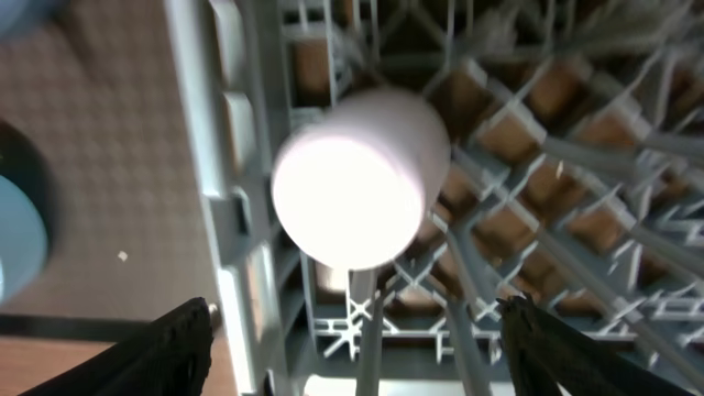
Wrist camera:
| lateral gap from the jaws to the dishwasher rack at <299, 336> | 0.035 m left |
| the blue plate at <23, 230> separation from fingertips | 0.273 m |
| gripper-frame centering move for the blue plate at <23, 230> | 0.228 m left; 0.053 m down |
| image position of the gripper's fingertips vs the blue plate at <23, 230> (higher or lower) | lower |
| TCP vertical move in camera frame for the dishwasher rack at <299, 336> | down |
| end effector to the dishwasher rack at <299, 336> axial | 0.114 m |
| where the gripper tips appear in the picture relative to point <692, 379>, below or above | above |
